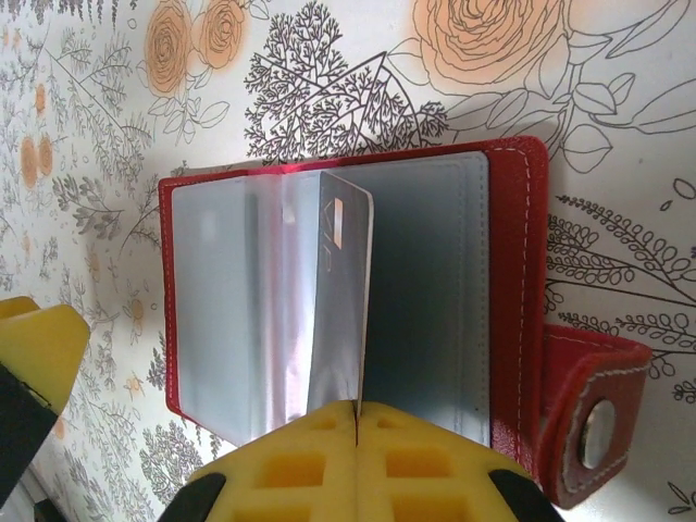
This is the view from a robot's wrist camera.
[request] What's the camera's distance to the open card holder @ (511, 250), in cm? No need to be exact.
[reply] 9
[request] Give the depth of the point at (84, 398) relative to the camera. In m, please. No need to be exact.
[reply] 0.29
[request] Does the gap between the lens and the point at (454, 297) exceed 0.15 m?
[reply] nope
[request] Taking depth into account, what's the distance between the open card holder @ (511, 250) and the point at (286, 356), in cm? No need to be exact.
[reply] 9
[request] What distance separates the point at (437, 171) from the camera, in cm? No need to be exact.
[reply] 10
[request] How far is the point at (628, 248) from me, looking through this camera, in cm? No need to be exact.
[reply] 8
